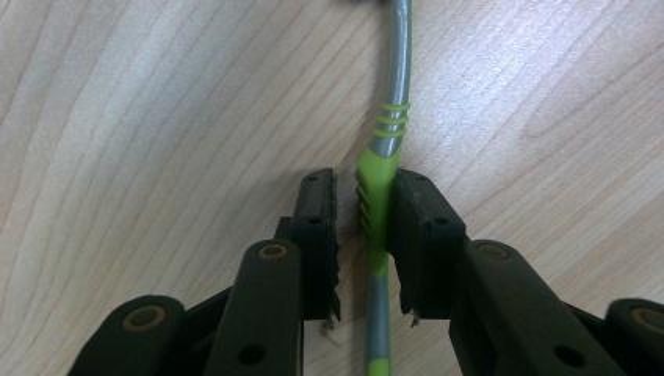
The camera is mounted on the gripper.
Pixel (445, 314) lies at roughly 7.6 centimeters from the camera.
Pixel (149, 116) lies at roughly 9.9 centimeters from the camera.
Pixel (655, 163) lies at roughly 10.4 centimeters from the camera.
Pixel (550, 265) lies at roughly 11.4 centimeters from the camera.
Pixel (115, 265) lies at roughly 11.3 centimeters from the camera.
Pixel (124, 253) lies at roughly 11.2 centimeters from the camera.
